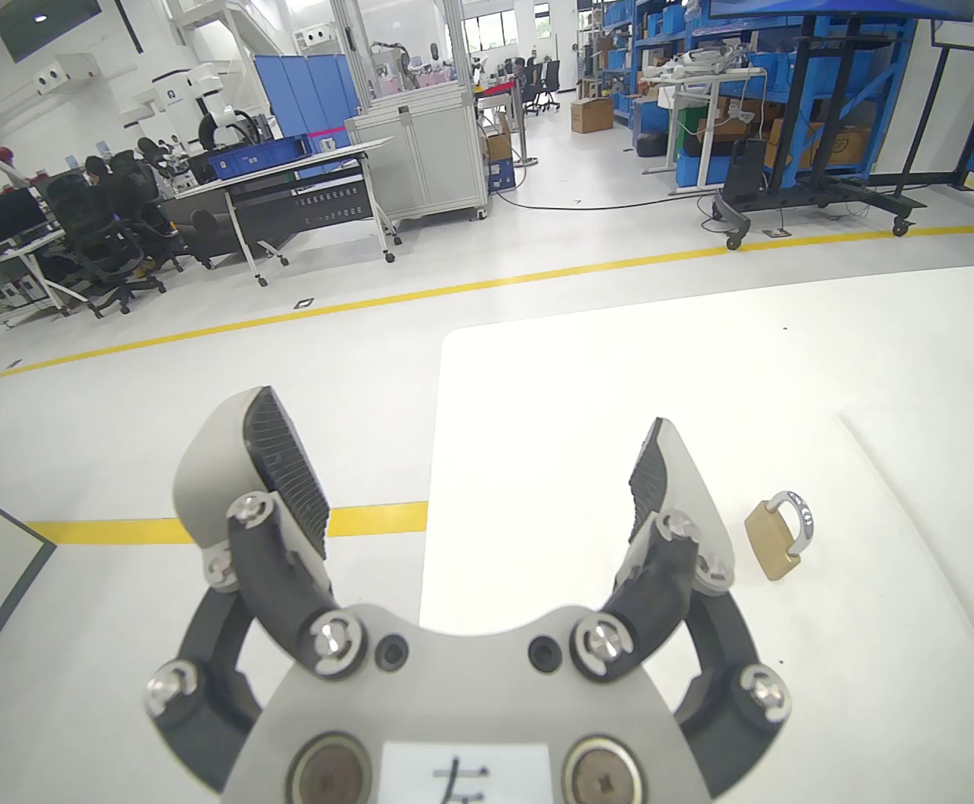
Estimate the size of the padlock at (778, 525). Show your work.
Actual size ≈ 4.4 cm
Edges: (766, 500), (798, 564)
Size in the image = √((798 - 766)² + (564 - 500)²) = 72 px
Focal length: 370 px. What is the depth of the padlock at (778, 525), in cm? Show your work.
Depth = focal length · actual size / size in the image = 370 · 4.4 / 72 = 22.6 cm
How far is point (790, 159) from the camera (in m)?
2.164
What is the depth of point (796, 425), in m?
0.318
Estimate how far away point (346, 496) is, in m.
1.304
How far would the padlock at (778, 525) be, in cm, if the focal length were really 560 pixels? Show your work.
Depth = focal length · actual size / size in the image = 560 · 4.4 / 72 = 34.2 cm
